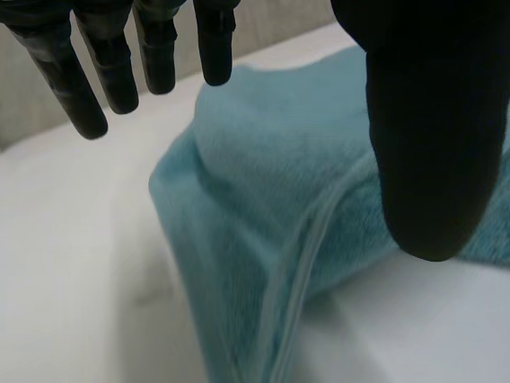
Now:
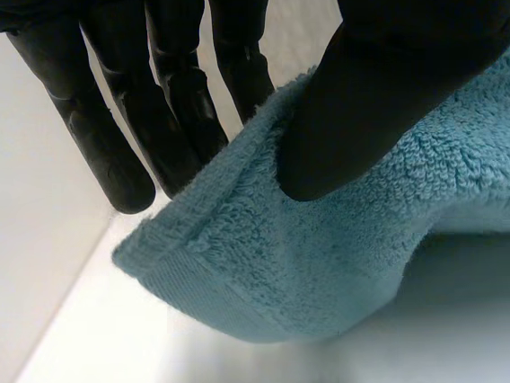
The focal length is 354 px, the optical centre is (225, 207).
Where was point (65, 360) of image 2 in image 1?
out of view
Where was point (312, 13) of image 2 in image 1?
out of view
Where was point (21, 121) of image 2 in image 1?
out of view
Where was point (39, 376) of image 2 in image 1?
out of view
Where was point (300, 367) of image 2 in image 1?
[144, 278]
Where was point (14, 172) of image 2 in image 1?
out of view
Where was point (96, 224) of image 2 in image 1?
out of view
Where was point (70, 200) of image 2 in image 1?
out of view
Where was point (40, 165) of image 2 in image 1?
out of view
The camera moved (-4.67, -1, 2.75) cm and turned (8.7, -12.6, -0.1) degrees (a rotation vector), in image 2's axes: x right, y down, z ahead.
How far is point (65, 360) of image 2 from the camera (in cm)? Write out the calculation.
Same point in image 1: out of view, so can't triangulate
Depth: about 32.6 cm
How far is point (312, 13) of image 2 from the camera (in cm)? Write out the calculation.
Same point in image 1: out of view, so can't triangulate
Depth: about 64.2 cm
